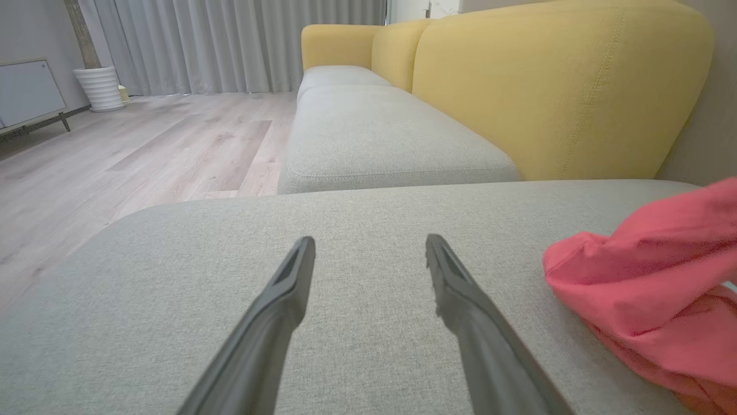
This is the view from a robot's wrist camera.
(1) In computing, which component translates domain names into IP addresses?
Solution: A DNS server
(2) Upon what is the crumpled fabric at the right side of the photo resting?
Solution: The crumpled fabric is resting on the grey seat of the sofa.
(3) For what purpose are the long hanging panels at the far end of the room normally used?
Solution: They are normally used to cover a window and block light or provide privacy.
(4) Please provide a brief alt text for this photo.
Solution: Gripper above a grey and yellow sofa
(5) Let me know the depth of point (474,44). (in mm)
Solution: Somewhere near 896 mm.
